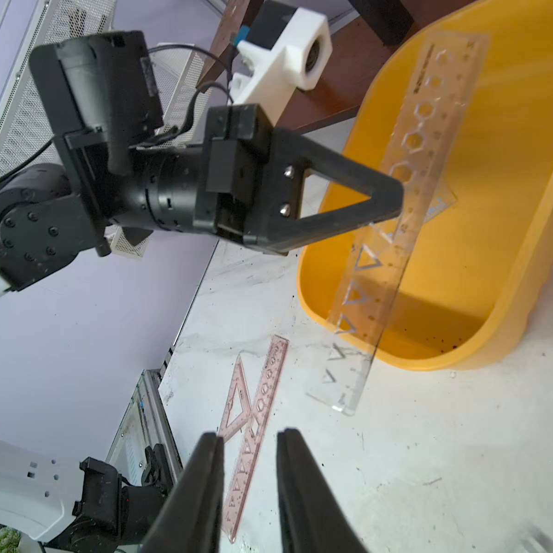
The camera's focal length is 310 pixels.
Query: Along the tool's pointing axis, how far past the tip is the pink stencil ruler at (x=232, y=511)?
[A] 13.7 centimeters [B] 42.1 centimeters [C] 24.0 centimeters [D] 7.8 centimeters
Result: A
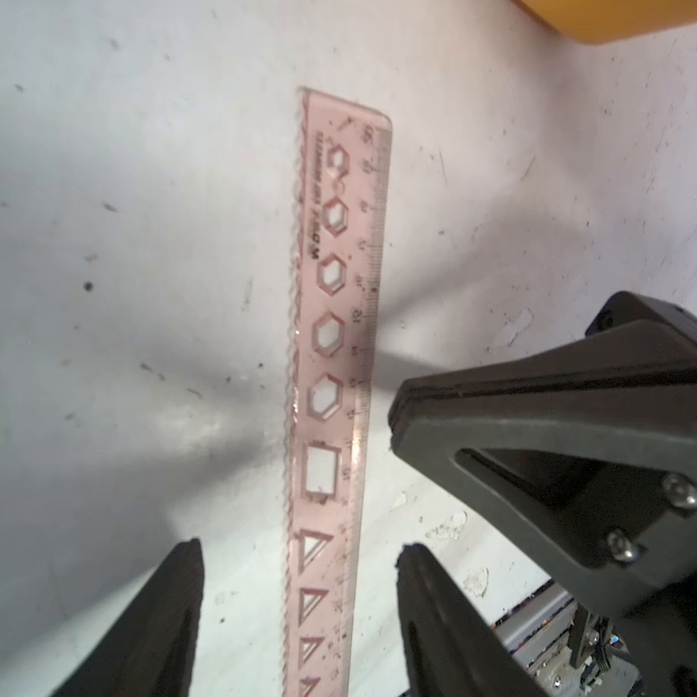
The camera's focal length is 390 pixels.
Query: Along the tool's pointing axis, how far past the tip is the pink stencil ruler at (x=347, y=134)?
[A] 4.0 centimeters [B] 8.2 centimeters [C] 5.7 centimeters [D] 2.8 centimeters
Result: C
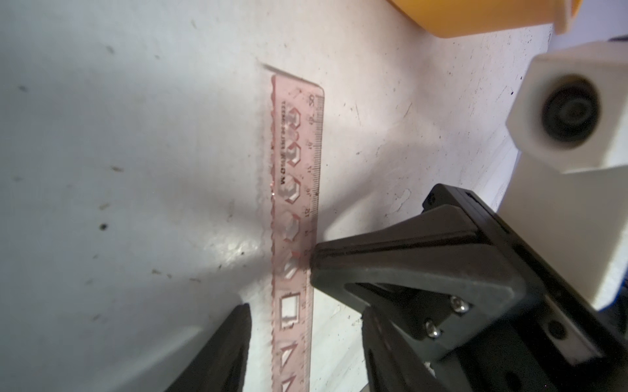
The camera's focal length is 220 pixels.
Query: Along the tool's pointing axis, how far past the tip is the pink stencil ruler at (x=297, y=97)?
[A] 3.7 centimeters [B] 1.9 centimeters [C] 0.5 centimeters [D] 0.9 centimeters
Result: A
